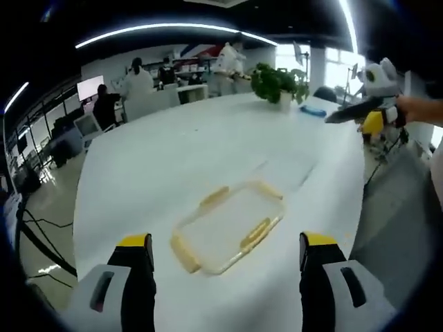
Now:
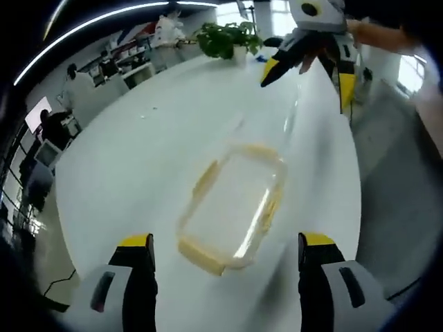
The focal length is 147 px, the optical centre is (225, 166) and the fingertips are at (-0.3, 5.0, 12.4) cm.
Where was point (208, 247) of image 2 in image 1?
[193, 248]
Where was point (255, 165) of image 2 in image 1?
[259, 201]
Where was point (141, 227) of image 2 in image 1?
[145, 223]
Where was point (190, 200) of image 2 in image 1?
[195, 210]
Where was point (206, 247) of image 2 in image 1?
[191, 247]
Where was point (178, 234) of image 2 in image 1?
[174, 231]
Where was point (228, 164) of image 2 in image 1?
[238, 194]
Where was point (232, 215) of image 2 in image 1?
[224, 231]
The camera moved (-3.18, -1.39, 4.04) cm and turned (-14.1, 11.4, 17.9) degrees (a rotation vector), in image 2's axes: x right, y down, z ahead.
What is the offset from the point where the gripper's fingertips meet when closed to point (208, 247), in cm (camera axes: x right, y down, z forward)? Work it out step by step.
Match in image 1: (193, 248)
Lens distortion: too large to triangulate
Depth ≈ 16.4 cm
Right of the camera ≈ -2.2 cm
Down from the camera ≈ 10.2 cm
Offset = (right, down, depth) - fingertips = (-2.2, 10.2, 16.4) - (-0.3, 5.0, 12.4) = (-1.9, 5.2, 4.0) cm
Between the fingers? no
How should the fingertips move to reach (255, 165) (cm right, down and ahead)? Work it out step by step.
Match in image 1: (259, 201)
Lens distortion: too large to triangulate
Depth ≈ 23.5 cm
Right of the camera = (x - centre x) * depth / focal length = (255 - 225) * 23.5 / 147 = 4.8 cm
Down from the camera = (y - centre y) * depth / focal length = (165 - 166) * 23.5 / 147 = -0.2 cm
Offset = (right, down, depth) - fingertips = (4.8, -0.2, 23.5) - (-0.3, 5.0, 12.4) = (5.1, -5.2, 11.1) cm
Between the fingers? no
